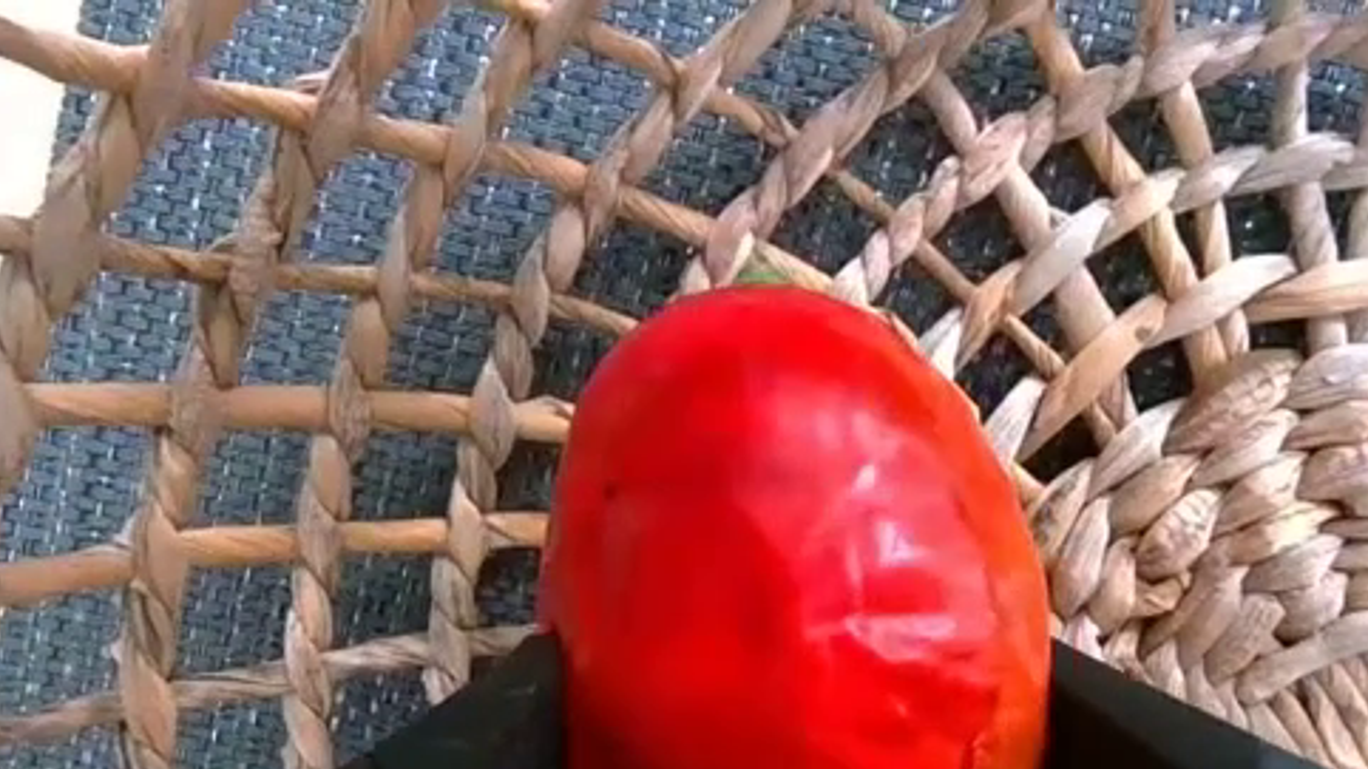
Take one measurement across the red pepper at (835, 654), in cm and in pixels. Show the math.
Physical size ≈ 4.6 cm
Edges: (569, 654), (1048, 654)
Size in the image = 1048 - 569 = 479 px
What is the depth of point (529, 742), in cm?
8.2
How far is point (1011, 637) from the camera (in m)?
0.084
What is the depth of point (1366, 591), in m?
0.143
